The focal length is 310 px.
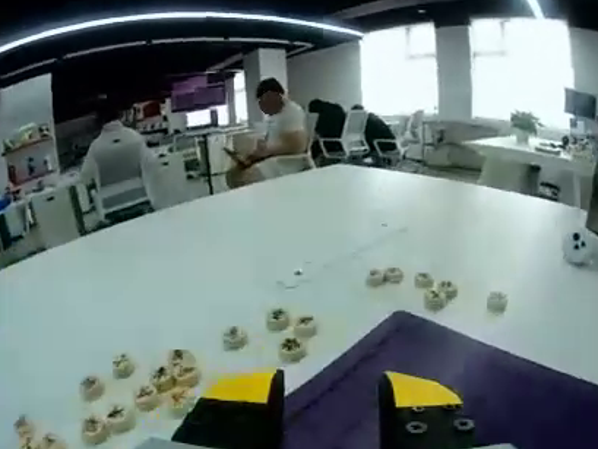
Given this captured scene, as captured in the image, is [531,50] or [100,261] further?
[531,50]

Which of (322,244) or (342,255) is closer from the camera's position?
(342,255)

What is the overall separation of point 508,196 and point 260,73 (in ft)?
20.778

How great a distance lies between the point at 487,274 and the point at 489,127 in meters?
4.575

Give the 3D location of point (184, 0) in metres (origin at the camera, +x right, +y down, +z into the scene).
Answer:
(-1.451, -2.734, 2.856)

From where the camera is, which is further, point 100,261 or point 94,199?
point 94,199

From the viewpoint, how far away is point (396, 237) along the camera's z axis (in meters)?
0.535

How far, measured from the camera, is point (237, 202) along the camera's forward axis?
0.846 metres

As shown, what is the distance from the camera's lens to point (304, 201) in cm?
79.6

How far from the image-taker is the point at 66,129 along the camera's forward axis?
12.757 feet

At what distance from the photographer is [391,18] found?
4236 mm

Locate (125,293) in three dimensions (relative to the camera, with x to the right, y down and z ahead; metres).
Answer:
(-0.279, 0.106, 0.427)

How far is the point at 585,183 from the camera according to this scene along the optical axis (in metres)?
1.523

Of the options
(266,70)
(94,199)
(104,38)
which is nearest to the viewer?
(94,199)

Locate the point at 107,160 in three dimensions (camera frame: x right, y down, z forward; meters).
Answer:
(-1.536, -0.519, 2.085)

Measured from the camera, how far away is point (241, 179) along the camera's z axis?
7.815 ft

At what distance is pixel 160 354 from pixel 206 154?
328.3 centimetres

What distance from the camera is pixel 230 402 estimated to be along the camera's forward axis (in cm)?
8.3

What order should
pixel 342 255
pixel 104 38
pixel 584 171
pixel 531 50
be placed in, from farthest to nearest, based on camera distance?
pixel 104 38
pixel 531 50
pixel 584 171
pixel 342 255

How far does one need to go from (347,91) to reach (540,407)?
615.7 cm

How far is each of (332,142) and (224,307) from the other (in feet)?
11.043

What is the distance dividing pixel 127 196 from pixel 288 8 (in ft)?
12.035

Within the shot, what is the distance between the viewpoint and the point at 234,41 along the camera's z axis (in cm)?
504.4
